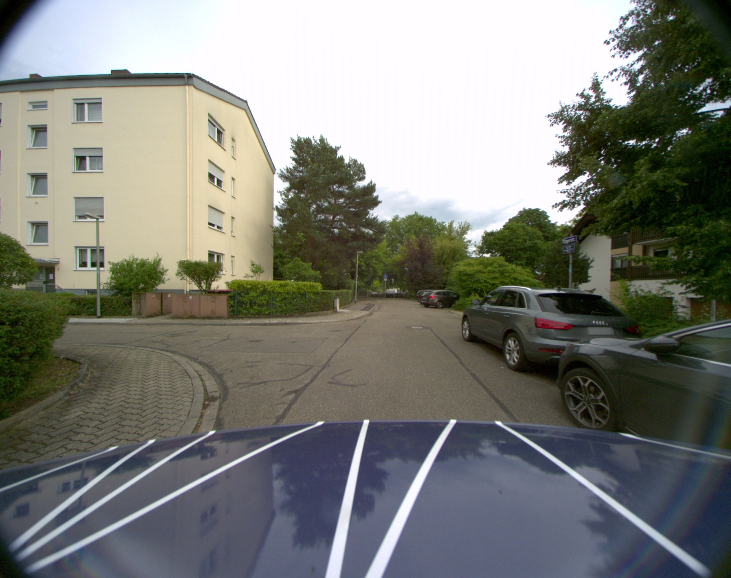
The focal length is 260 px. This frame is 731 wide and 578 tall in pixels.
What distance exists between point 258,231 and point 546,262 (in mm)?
23905

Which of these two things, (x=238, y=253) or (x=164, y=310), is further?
(x=238, y=253)

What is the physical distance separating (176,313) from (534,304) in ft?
43.4

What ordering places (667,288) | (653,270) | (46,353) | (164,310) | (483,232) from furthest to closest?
(483,232) → (164,310) → (667,288) → (653,270) → (46,353)

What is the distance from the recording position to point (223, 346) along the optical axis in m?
7.13

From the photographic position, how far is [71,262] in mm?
14583

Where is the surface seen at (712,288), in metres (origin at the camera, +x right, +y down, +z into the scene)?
(5.62, -0.05, 4.18)

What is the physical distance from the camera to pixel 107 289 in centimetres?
1198

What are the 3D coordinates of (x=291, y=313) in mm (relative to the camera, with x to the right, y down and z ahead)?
(-3665, 1073, 12478)

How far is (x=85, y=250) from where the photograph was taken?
48.0 ft

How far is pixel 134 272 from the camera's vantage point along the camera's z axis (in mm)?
11713

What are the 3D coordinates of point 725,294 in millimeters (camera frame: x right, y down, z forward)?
(5747, 40, 4113)

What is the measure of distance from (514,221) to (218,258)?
4413 centimetres

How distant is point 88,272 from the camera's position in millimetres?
14542

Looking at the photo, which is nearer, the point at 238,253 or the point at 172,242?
the point at 172,242

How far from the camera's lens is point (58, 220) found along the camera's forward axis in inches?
573

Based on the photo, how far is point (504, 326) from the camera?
16.5ft

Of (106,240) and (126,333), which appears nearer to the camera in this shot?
(126,333)

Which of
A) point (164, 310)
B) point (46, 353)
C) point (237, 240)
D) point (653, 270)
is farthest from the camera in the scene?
point (237, 240)

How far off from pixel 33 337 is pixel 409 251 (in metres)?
35.0

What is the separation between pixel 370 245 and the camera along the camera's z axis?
25019 mm

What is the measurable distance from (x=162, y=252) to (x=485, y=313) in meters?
16.6

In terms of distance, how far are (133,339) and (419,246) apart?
105 ft
